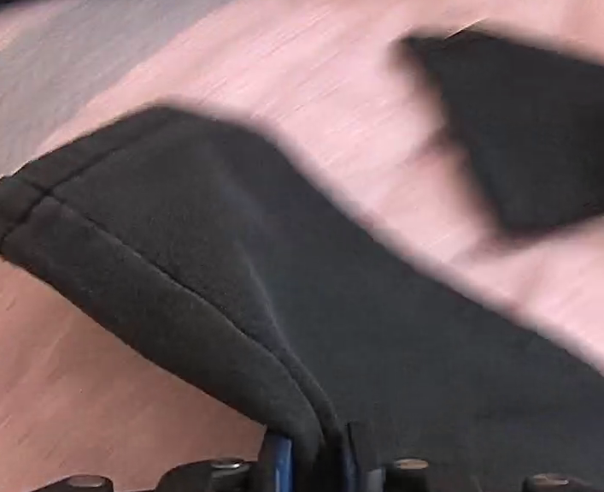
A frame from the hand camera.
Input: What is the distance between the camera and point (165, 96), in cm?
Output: 26.2 centimeters, roughly.
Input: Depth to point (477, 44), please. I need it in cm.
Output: Close to 32.0 centimeters.
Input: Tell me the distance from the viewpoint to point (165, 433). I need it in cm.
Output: About 21.3 centimeters from the camera.
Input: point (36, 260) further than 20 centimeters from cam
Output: Nope.
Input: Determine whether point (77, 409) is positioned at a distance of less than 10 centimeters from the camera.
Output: Nope.
